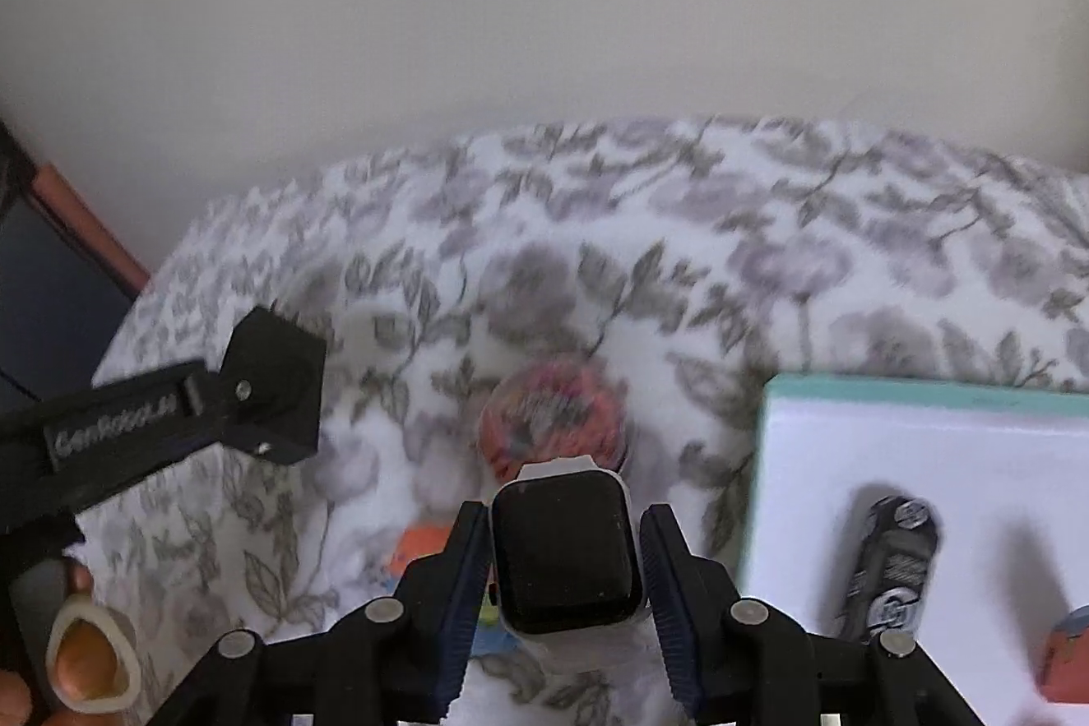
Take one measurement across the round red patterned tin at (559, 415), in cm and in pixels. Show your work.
True size ≈ 6.8 cm
Edge pixels: (479, 425), (625, 408)
Apparent size = √((625 - 479)² + (425 - 408)²) = 147 px
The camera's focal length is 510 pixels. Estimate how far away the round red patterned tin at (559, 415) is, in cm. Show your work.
Depth = focal length · true size / apparent size = 510 · 6.8 / 147 = 23.6 cm
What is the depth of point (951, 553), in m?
0.160
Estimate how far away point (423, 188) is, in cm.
41.5
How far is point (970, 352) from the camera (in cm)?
19.9
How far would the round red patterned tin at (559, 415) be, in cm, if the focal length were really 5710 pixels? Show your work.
Depth = focal length · true size / apparent size = 5710 · 6.8 / 147 = 264.1 cm
